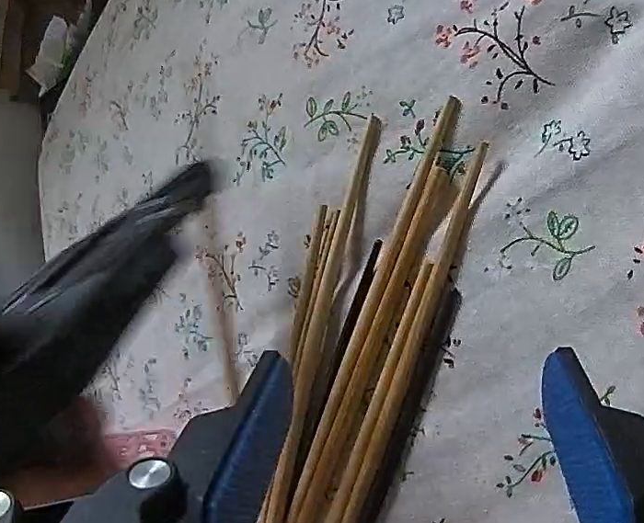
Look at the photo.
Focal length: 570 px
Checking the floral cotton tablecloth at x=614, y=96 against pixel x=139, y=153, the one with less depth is the floral cotton tablecloth at x=614, y=96.
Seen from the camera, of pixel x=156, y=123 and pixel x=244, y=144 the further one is pixel x=156, y=123.
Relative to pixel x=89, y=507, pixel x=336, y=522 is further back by 168 mm.
